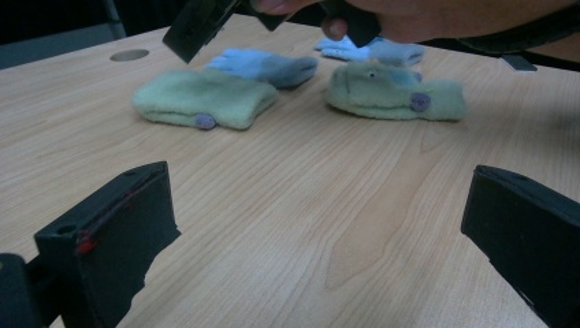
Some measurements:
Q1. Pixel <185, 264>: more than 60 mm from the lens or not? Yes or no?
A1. Yes

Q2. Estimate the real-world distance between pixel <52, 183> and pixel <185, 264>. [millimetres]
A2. 122 mm

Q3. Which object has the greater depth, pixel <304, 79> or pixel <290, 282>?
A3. Pixel <304, 79>

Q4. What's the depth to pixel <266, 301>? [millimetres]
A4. 131 mm

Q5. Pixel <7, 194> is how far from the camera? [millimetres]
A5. 187 mm

